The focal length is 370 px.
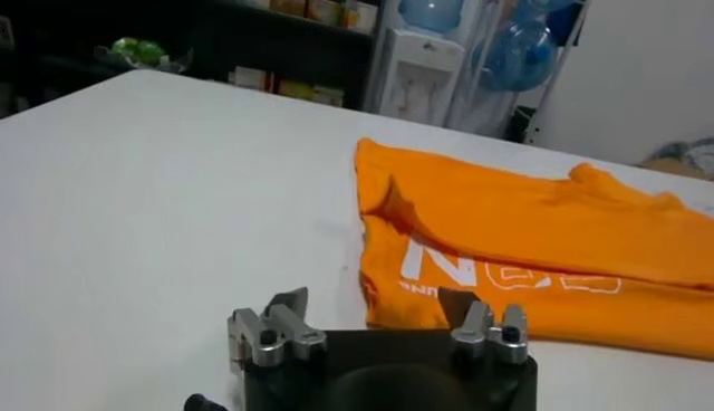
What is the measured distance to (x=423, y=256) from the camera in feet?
0.96

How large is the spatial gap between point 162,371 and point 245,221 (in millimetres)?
133

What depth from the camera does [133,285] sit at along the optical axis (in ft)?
0.69

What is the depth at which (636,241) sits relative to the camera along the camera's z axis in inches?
15.62

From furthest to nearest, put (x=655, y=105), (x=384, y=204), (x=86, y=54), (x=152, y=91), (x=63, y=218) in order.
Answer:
(x=655, y=105) → (x=86, y=54) → (x=152, y=91) → (x=384, y=204) → (x=63, y=218)

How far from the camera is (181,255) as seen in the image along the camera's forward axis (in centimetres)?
23.9

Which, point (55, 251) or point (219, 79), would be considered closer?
point (55, 251)

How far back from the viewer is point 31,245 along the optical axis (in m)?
0.22

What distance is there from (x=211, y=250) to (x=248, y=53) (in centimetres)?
173.7

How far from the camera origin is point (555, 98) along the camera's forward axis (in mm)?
1926

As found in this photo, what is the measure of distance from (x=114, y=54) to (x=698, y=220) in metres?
1.91

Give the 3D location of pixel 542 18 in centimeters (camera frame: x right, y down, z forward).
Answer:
(76.8, -79.8, 151.1)

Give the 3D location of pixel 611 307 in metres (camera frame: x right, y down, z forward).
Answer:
(0.194, 0.073, 0.278)

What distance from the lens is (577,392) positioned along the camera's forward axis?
208mm

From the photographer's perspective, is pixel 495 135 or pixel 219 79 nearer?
pixel 219 79

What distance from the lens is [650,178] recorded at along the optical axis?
2.145 feet

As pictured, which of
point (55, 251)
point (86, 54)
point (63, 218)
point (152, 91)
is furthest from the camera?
point (86, 54)

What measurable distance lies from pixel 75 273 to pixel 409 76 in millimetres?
1466

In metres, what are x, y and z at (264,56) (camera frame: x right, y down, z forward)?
(-0.441, -0.739, 1.751)

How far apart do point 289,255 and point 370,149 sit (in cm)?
23.2

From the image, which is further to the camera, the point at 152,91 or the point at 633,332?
the point at 152,91

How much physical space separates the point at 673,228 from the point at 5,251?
2.097ft

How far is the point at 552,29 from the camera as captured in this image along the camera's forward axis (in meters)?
1.51
